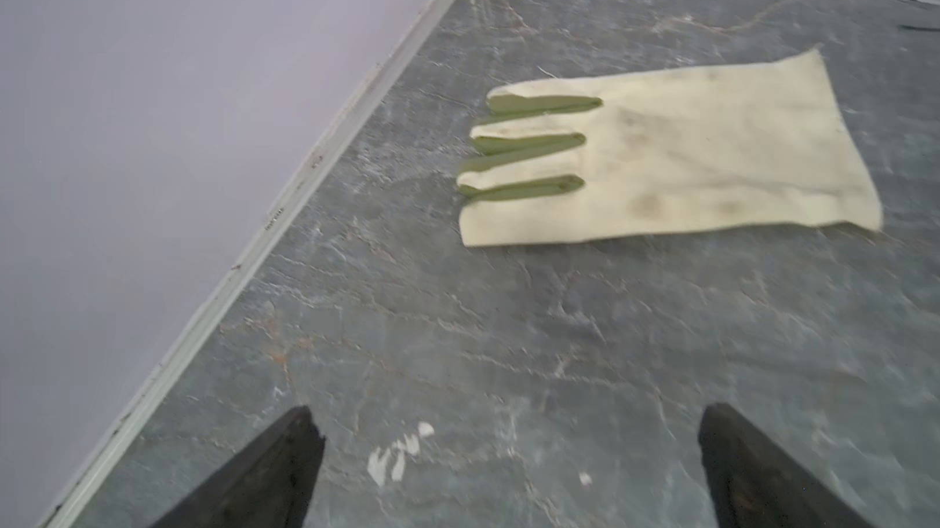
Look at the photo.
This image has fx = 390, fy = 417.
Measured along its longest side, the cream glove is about 24.8 centimetres.
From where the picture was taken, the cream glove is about 25.7 centimetres away.
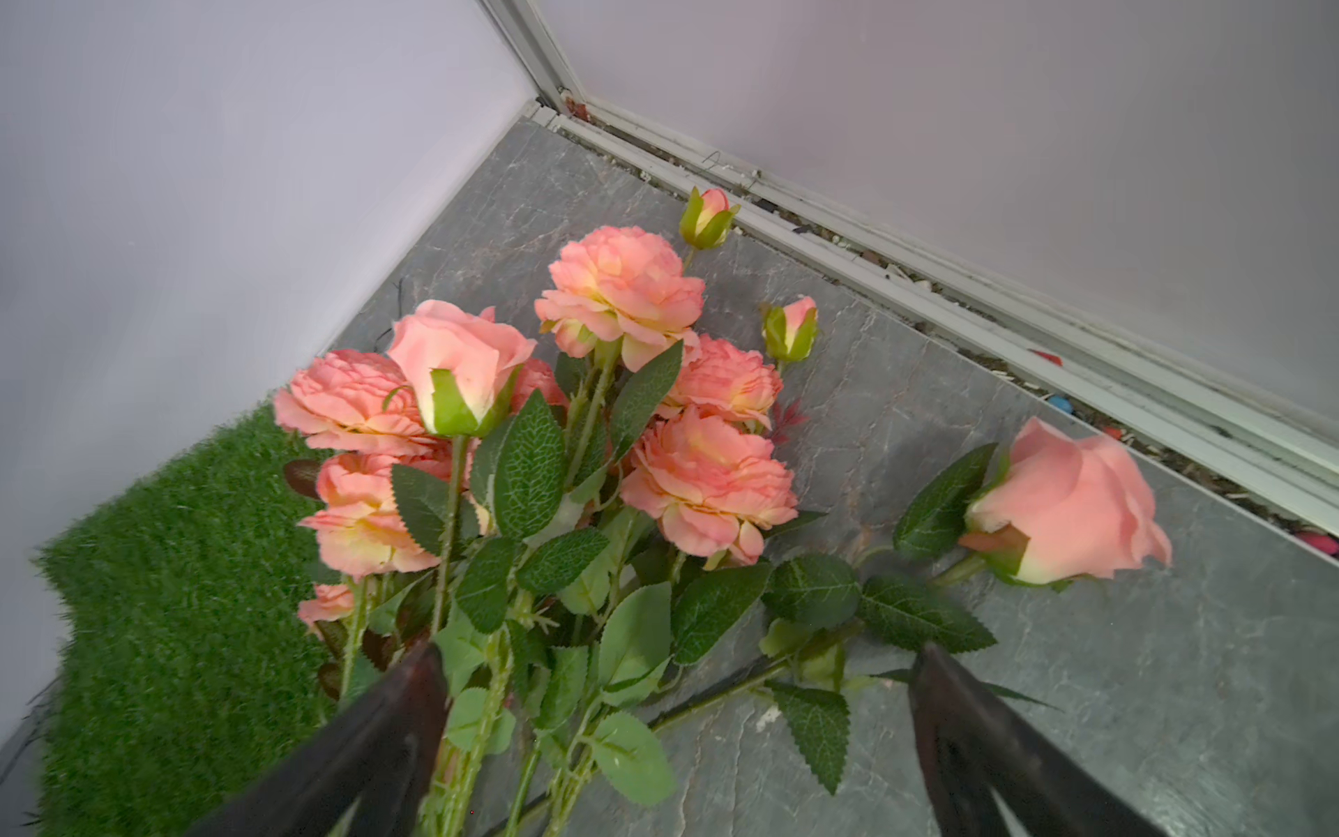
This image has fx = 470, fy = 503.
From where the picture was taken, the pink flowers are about 19.0 centimetres away.
